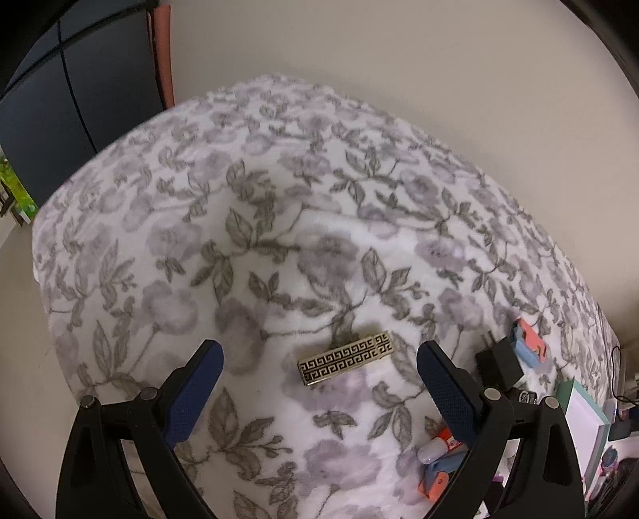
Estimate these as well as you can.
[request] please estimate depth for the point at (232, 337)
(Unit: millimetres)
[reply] 196 mm.
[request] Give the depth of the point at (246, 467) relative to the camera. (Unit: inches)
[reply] 5.8 in.
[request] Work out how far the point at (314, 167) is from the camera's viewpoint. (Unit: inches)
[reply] 12.1 in.
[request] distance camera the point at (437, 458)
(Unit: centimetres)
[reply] 15.2 cm.
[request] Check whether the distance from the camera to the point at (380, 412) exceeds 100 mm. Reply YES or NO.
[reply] YES.
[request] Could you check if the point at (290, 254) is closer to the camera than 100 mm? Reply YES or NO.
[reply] NO.
